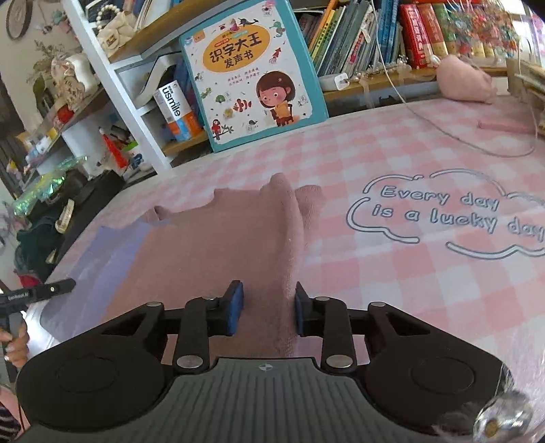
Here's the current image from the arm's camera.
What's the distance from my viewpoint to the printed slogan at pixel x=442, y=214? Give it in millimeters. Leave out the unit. 163
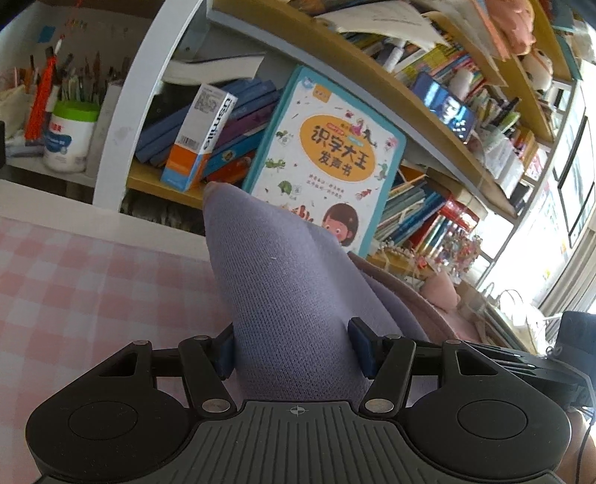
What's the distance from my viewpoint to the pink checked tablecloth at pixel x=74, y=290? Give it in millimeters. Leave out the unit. 175
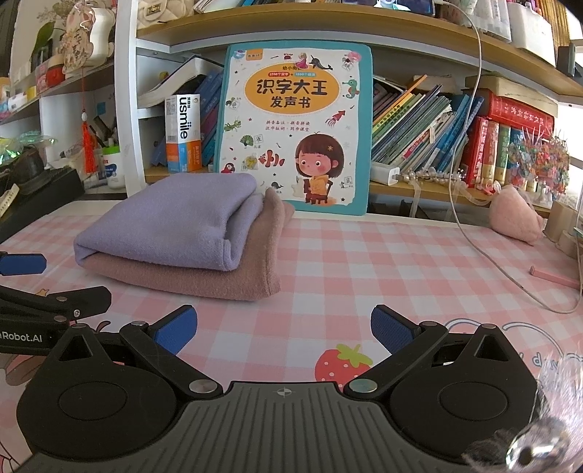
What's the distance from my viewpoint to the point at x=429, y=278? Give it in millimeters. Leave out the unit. 244
